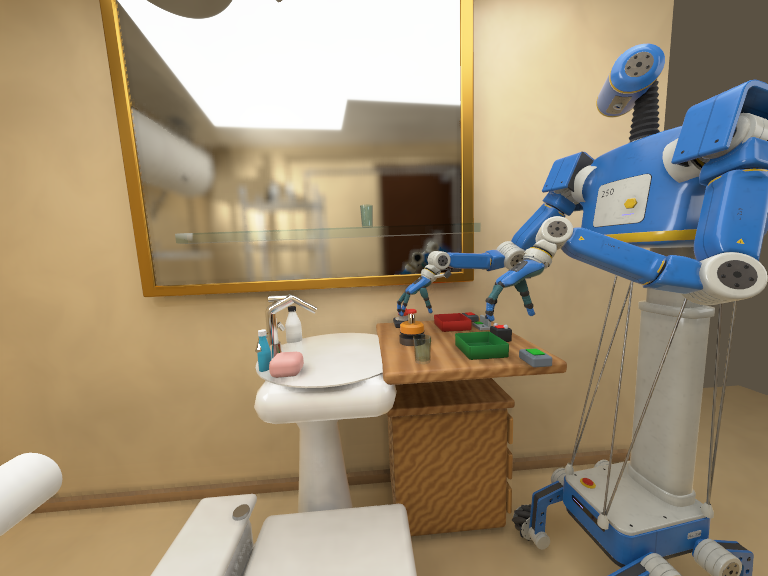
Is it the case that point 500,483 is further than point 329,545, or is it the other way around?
point 500,483

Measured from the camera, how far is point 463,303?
144.1 centimetres

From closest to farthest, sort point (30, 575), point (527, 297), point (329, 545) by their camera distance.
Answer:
point (527, 297) < point (329, 545) < point (30, 575)

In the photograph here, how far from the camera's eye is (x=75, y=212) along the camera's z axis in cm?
127.5

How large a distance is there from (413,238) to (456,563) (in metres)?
1.326

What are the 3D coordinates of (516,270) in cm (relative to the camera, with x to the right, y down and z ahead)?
(32.2, -4.3, 69.1)

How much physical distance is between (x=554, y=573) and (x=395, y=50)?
85.36 inches

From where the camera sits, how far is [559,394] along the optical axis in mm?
1538

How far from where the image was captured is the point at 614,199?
858 millimetres

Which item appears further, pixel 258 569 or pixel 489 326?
pixel 489 326

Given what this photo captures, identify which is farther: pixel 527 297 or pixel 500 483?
pixel 500 483

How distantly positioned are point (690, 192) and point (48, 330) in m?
2.457

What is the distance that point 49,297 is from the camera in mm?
1312

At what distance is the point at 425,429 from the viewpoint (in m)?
1.143

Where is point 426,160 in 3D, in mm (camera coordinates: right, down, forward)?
(192, -577, 1286)

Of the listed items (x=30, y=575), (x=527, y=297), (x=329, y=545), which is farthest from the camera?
(x=30, y=575)

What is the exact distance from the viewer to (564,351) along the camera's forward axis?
1509mm

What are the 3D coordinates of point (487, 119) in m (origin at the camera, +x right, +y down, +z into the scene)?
(0.488, -0.794, 1.339)

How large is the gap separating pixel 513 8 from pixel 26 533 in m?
3.263

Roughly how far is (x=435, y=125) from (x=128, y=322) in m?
1.697

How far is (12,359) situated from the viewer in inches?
52.55

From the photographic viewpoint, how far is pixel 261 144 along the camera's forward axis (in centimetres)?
123.4

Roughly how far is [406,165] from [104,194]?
136.1 centimetres
